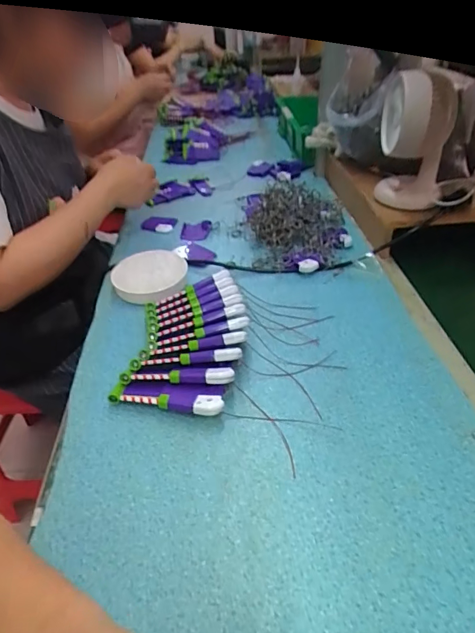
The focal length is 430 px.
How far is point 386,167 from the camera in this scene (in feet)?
2.788

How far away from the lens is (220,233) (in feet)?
2.595

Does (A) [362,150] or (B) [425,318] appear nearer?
(B) [425,318]

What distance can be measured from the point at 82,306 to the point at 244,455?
0.502 metres

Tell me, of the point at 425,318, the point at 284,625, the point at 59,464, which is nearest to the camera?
the point at 284,625

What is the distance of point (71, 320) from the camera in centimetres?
77.3

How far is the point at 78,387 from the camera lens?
18.69 inches

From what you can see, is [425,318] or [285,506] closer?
[285,506]

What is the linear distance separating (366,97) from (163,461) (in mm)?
769

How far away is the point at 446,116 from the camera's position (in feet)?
2.002

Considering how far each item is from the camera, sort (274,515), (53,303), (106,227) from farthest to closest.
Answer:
1. (106,227)
2. (53,303)
3. (274,515)

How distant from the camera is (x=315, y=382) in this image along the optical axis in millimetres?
471

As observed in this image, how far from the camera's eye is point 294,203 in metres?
0.779

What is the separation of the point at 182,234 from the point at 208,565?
586 mm

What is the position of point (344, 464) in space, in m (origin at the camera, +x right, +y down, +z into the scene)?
(0.098, 0.135, 0.389)

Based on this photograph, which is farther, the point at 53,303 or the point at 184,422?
the point at 53,303

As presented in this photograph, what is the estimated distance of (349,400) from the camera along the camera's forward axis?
17.73 inches

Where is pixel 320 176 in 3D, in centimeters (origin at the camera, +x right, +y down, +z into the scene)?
(21.7, -36.3, 110.9)

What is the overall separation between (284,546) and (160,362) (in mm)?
223

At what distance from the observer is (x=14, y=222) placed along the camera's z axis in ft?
2.045

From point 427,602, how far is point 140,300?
453mm

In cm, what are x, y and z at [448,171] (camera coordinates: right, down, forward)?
(40.4, -27.8, 81.8)

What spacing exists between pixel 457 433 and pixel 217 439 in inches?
9.13
